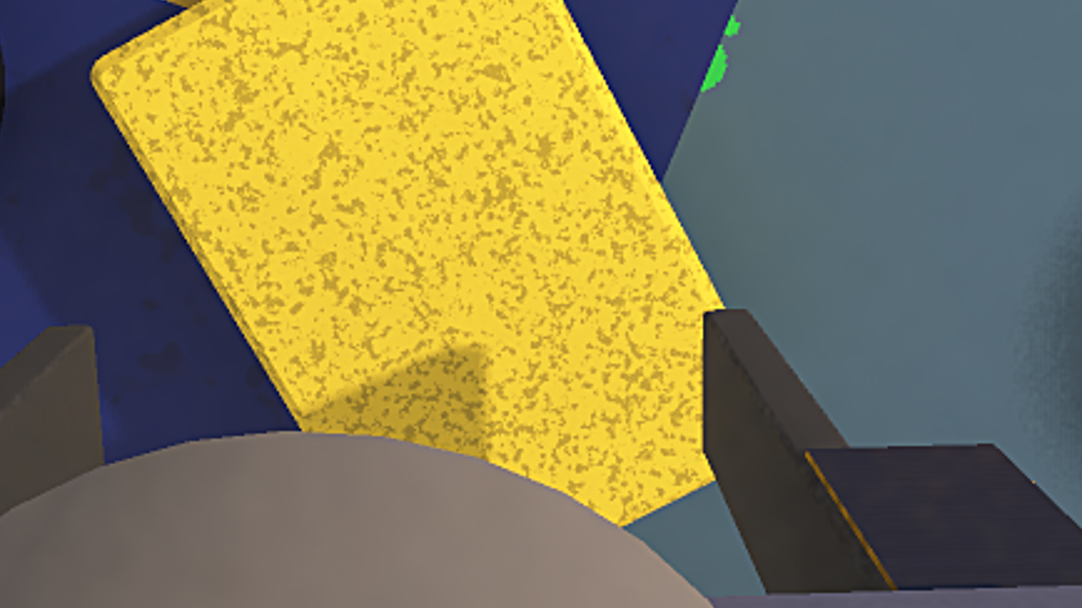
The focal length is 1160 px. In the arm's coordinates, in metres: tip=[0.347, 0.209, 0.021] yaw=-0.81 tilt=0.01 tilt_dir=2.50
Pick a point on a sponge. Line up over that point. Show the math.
Sponge: pixel (430, 200)
Going straight down, the gripper lands at: (416, 317)
Offset right in the picture ≈ 0.002 m
Offset up in the picture ≈ 0.016 m
Picture right, in the arm's axes = (cos(yaw), sin(yaw)) = (cos(-0.81), sin(-0.81)) = (0.689, -0.724)
Picture up, in the arm's axes = (-sin(yaw), cos(yaw)) = (0.724, 0.689)
Move = offset right × picture right + offset up × picture up = 0.002 × (0.689, -0.724) + 0.016 × (0.724, 0.689) = (0.013, 0.010) m
New position = tip + move = (0.347, 0.209) + (0.013, 0.010) = (0.360, 0.219) m
Length of the move = √(0.013² + 0.010²) = 0.016 m
Lined up to begin with (within 0.02 m)? 0.016 < 0.02, so yes
